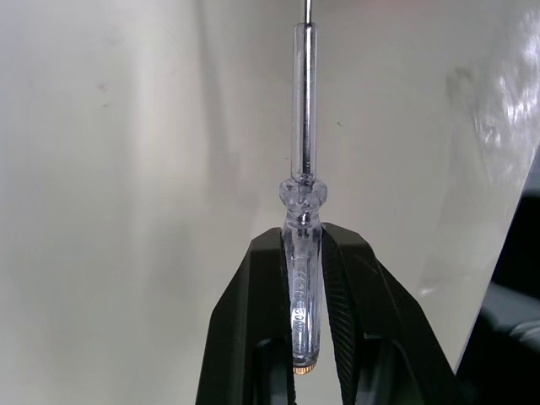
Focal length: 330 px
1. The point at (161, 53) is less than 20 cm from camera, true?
Yes.
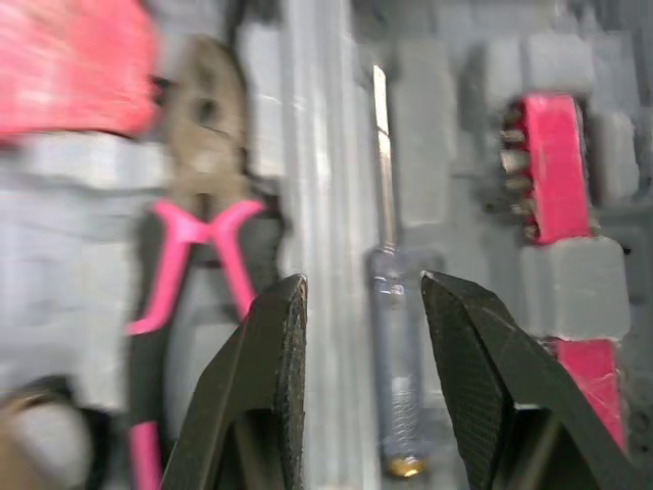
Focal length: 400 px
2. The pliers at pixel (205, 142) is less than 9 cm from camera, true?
No.
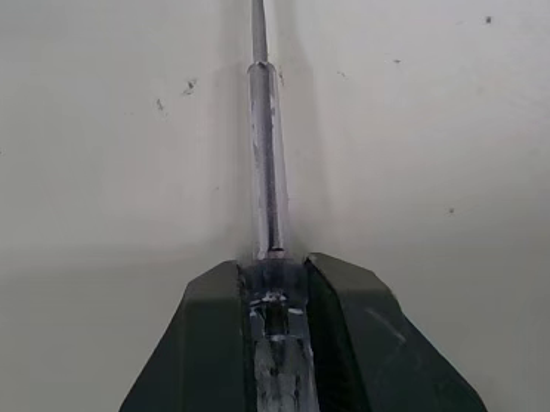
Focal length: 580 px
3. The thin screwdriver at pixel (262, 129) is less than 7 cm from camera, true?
No.
